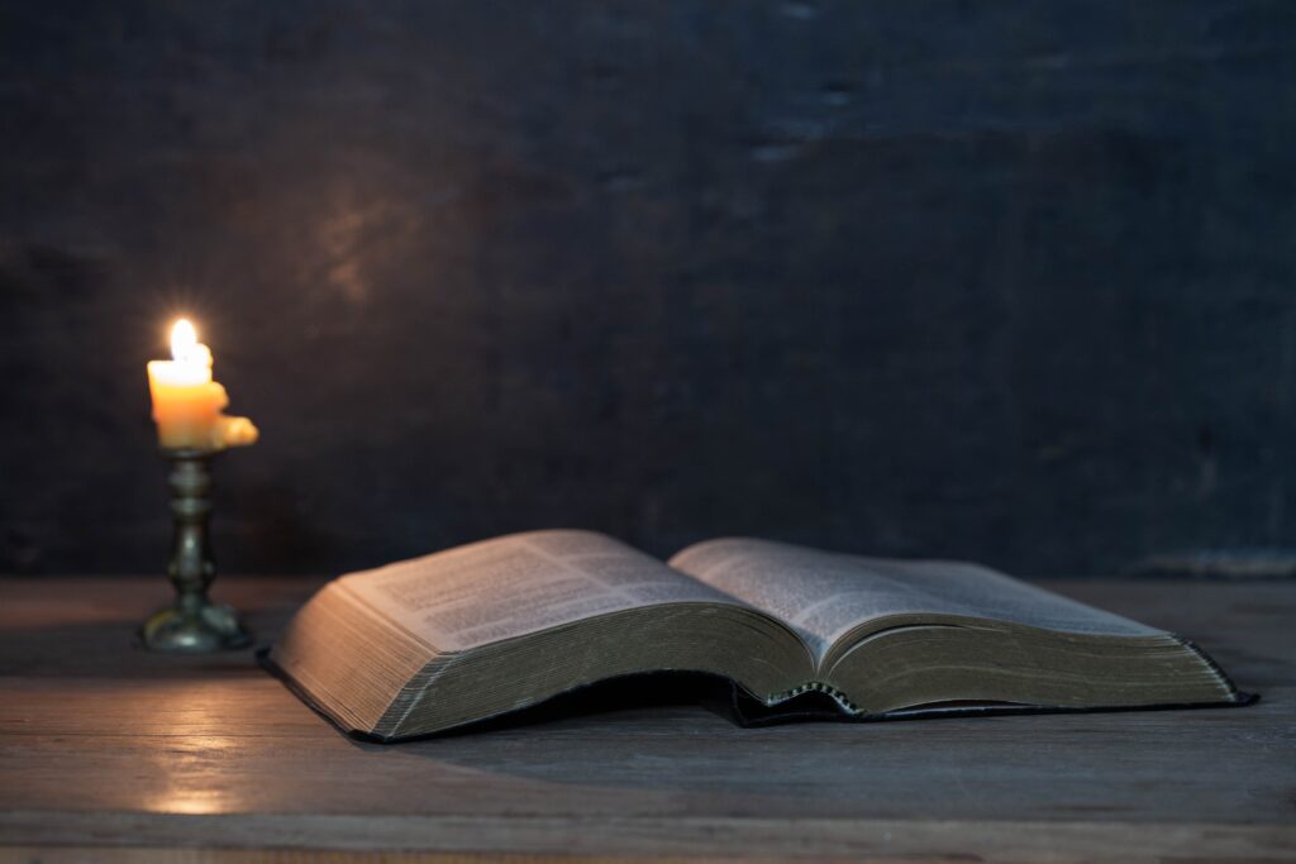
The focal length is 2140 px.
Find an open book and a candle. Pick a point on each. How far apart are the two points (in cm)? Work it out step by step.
Open book: pixel (711, 625), depth ≈ 68.3 cm
Candle: pixel (193, 397), depth ≈ 78.8 cm
Gap across the image ≈ 20.2 cm
Depth gap = 78.8 - 68.3 = 10.5 cm
Straight-line distance = sqrt(gap across the image^2 + depth gap^2) = sqrt(20.2^2 + 10.5^2) = 22.8 cm
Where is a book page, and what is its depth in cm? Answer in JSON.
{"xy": [878, 590], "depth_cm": 73.4}
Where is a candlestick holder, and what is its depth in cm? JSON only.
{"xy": [193, 568], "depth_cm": 80.4}
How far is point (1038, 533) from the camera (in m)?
1.005
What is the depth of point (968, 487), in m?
1.002
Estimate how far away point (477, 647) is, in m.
0.670
